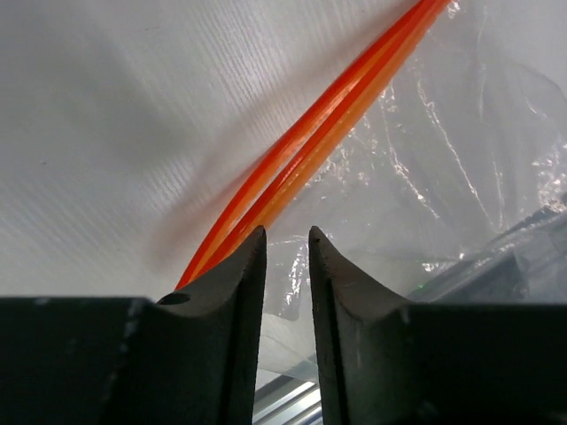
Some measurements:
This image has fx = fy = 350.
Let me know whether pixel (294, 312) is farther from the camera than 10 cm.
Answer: yes
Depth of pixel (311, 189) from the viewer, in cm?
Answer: It's about 24.0 cm away.
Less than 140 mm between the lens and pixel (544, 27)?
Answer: no
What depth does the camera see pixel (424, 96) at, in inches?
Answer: Roughly 9.7 in.
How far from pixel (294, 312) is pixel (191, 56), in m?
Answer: Approximately 0.204 m.
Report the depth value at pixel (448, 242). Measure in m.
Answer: Estimated at 0.324 m.
